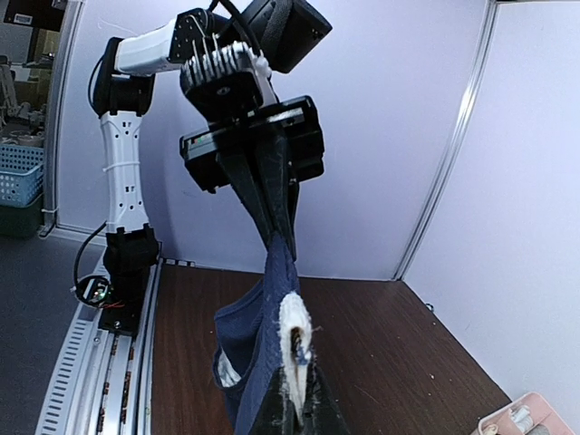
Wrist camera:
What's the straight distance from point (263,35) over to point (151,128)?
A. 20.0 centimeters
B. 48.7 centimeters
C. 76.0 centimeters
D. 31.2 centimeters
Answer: B
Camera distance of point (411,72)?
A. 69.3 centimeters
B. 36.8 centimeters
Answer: A
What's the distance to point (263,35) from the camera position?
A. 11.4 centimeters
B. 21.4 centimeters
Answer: B
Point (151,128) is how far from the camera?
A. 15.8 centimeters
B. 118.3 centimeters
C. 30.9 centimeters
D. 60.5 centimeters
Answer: D
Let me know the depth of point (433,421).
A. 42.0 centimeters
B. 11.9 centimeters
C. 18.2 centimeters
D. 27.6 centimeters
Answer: A
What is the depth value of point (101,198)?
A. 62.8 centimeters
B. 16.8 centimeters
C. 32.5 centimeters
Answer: A
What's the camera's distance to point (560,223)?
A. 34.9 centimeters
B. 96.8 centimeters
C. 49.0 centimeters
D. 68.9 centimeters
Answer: C
